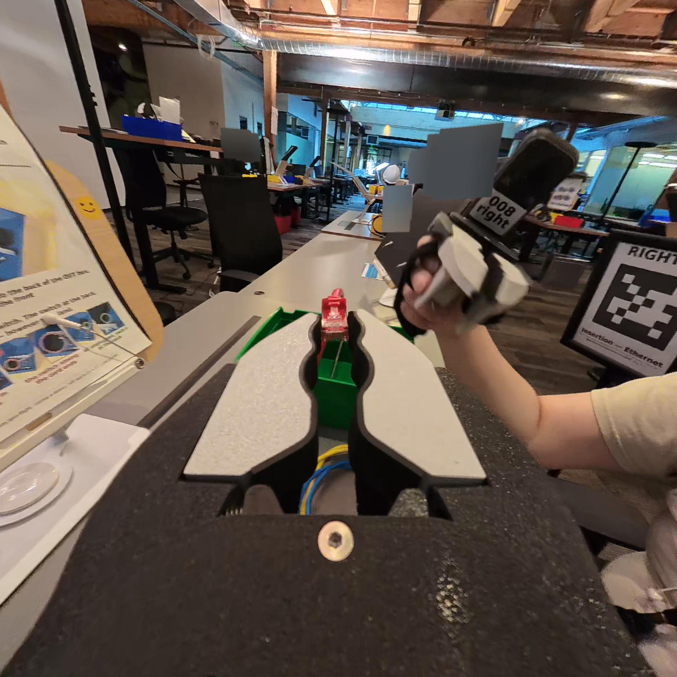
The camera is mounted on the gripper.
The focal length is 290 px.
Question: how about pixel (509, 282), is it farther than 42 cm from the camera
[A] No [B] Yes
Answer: A

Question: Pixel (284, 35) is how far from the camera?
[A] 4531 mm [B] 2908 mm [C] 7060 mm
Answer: A

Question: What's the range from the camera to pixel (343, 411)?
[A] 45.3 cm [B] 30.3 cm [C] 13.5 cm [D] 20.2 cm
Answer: A

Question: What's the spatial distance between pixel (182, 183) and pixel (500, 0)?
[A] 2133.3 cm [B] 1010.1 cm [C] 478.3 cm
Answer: C

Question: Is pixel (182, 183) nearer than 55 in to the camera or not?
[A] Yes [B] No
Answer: B

